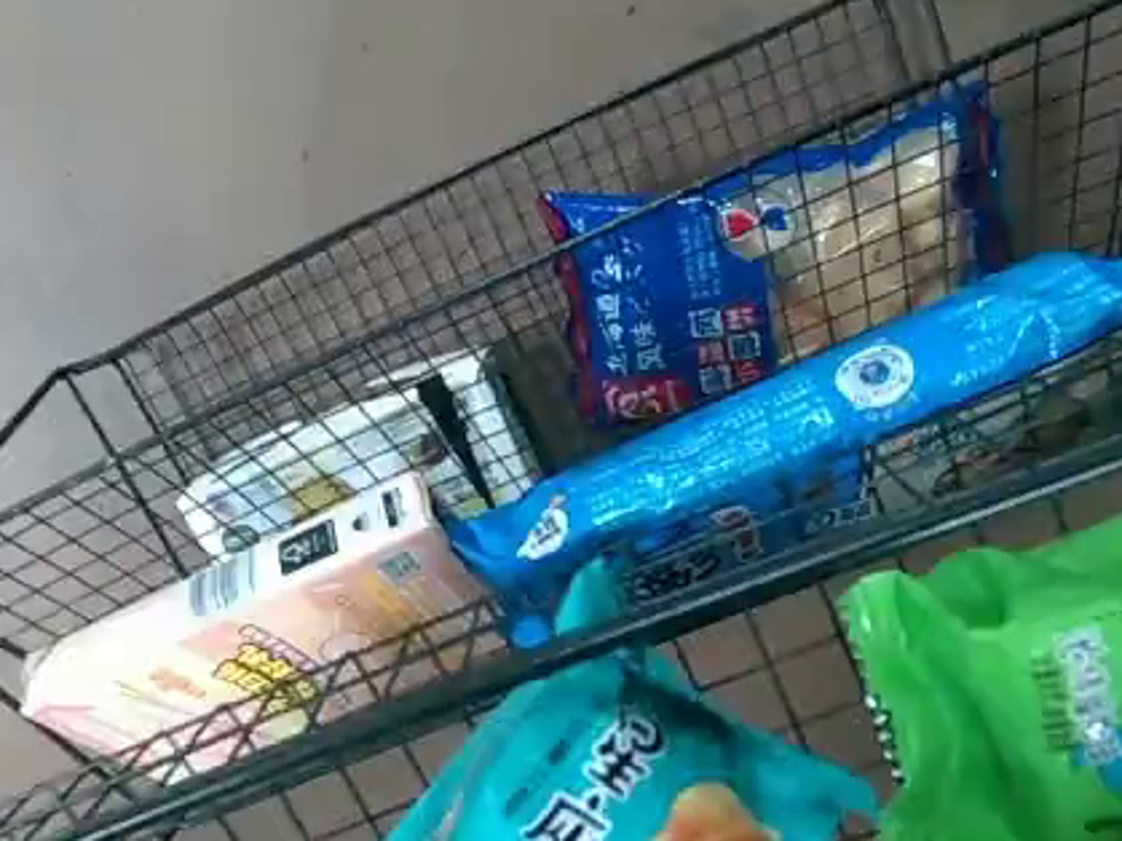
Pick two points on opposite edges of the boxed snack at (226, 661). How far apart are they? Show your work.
Actual span: about 14.7 cm
Edge pixels: (72, 738), (451, 551)
Apparent span = sqrt((451 - 72)^2 + (738 - 551)^2) = 423 px
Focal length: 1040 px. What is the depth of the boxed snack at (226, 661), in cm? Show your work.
Distance = focal length * actual span / apparent span = 1040 * 14.7 / 423 = 36.1 cm
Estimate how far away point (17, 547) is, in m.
0.552
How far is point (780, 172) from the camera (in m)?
0.422
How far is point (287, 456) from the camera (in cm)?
47.7
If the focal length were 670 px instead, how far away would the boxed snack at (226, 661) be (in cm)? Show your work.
Distance = focal length * actual span / apparent span = 670 * 14.7 / 423 = 23.3 cm
